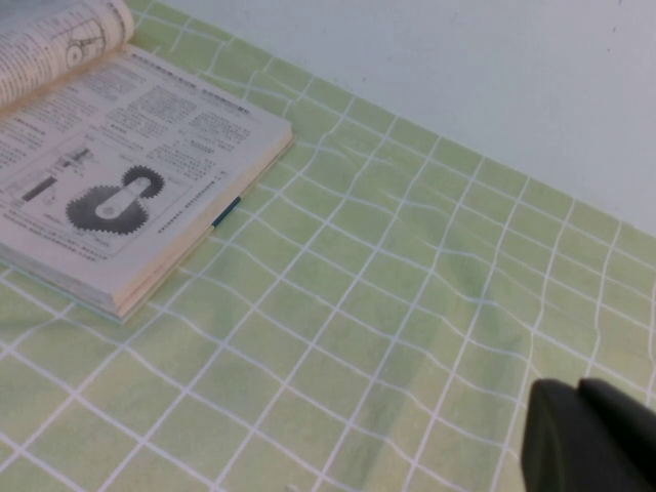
What's the distance from my viewpoint to pixel [352, 253]? No need to be exact. Don't use digits.
=> Nineteen inches
Relative to pixel [652, 387], how far back does pixel [310, 146] sit? No need to be exact. Don't use digits.
=> Four inches
Between pixel [428, 179] and pixel [310, 146], what's the distance? No need to be exact. Don't use digits.
=> Five inches
How far is the black gear drawing at pixel [84, 211] from me, looking through this camera? No need to be exact. Don't use digits.
=> Seventeen inches
What's the distance from my viewpoint to pixel [211, 206]? No need to be exact. Don't use digits.
=> Nineteen inches
From the camera's point of view, which is nearer: pixel [412, 274] or pixel [242, 394]?
=> Pixel [242, 394]
Give the depth of pixel [428, 179] relative to the camera. No need to be exact. Don't use digits.
=> Twenty-three inches
